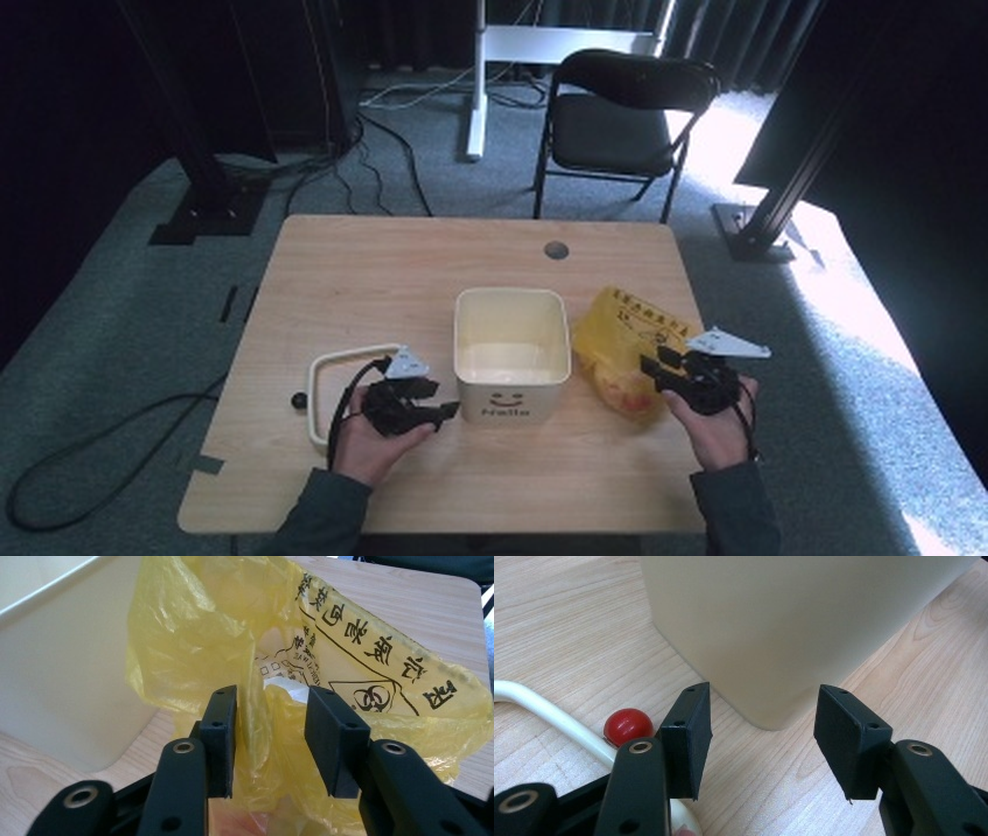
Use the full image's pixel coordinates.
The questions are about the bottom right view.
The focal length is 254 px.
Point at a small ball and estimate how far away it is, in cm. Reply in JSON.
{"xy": [629, 726], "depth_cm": 13.2}
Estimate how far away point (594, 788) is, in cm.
6.4
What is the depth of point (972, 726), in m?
0.202
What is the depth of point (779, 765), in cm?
15.9
